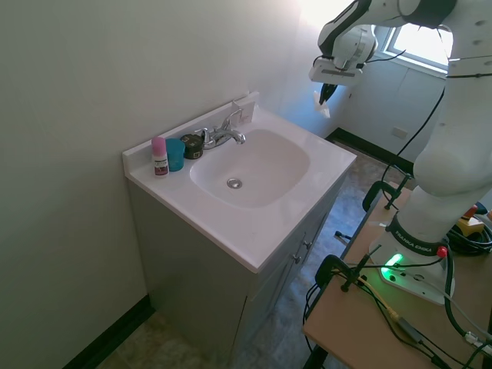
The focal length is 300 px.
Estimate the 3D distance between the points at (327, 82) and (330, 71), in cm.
4.2
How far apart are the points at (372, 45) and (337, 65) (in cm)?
15.2
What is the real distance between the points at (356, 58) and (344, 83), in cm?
19.6
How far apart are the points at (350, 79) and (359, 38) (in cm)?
23.2
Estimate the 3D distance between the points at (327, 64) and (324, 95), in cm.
13.2
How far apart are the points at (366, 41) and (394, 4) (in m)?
0.223
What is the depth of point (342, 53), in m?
0.948
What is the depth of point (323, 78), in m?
1.118
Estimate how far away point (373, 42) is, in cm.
93.3
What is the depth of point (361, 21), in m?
0.804
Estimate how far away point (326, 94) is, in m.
1.187
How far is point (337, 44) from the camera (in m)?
0.924
